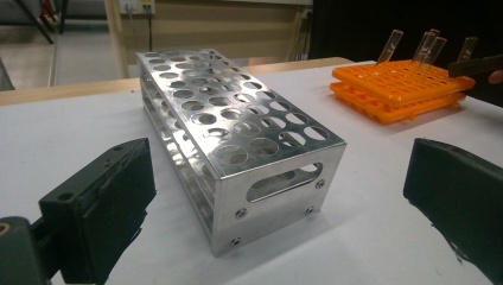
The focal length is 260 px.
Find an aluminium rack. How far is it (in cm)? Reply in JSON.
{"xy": [237, 125], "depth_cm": 19.1}
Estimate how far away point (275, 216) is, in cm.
19.3
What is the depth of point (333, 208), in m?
0.231
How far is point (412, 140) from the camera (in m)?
0.351
